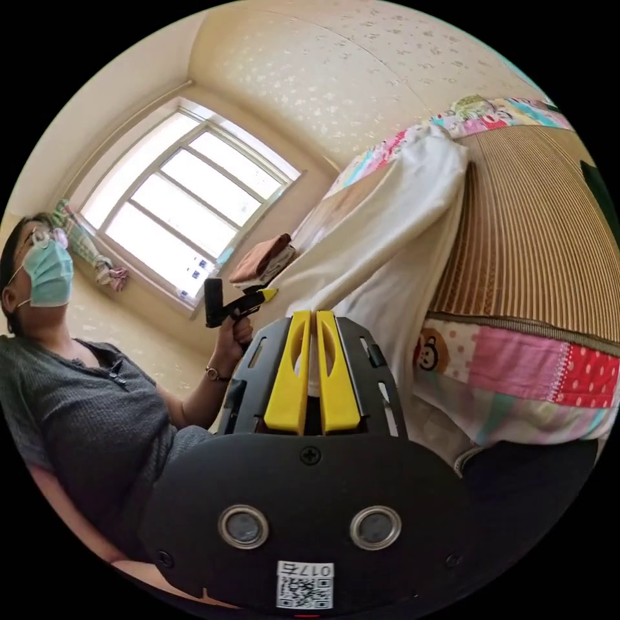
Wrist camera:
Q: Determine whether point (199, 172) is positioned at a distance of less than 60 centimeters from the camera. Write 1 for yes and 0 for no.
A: 0
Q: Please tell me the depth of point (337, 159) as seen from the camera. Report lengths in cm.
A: 141.6 centimeters
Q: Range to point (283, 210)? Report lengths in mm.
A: 1536 millimeters
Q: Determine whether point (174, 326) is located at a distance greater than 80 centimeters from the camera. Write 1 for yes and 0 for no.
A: 1
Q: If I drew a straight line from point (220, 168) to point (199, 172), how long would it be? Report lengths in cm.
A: 22.7 centimeters
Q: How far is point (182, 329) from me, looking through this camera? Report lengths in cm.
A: 139.9 centimeters
